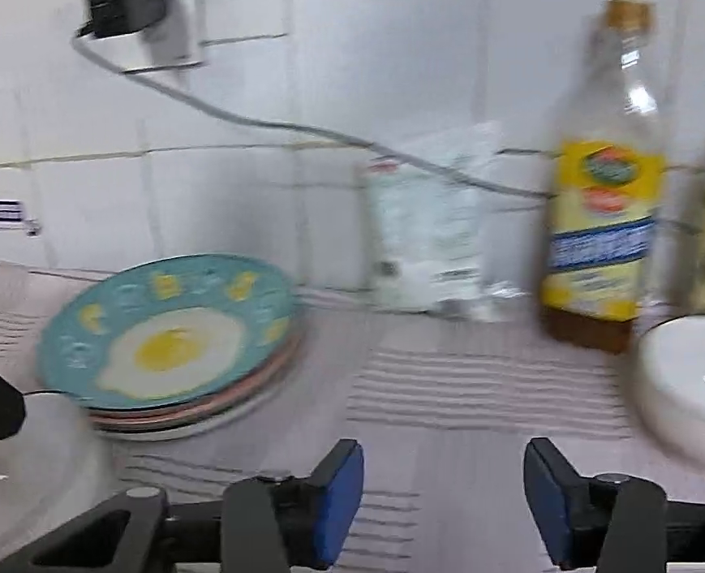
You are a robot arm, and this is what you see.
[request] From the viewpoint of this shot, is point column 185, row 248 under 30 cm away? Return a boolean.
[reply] false
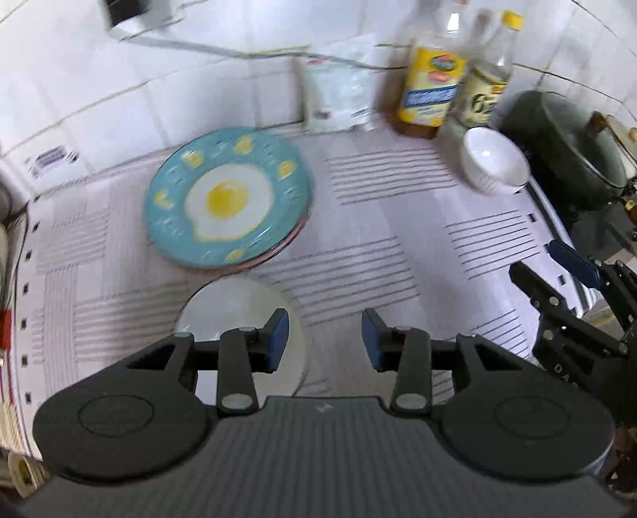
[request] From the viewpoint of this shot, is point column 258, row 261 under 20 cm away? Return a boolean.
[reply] false
